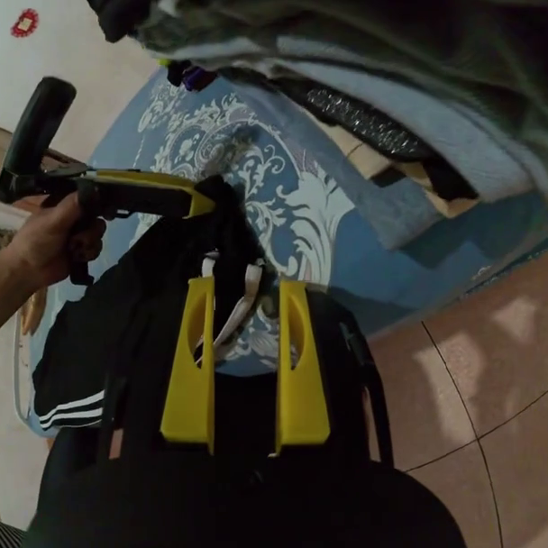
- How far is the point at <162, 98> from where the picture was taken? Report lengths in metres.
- 0.95 metres
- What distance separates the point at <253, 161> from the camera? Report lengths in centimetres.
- 54 centimetres
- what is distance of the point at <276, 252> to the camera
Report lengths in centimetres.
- 45 centimetres
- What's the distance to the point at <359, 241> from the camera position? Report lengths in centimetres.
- 38 centimetres
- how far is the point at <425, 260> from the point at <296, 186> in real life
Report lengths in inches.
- 10 inches
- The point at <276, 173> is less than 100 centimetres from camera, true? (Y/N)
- Y
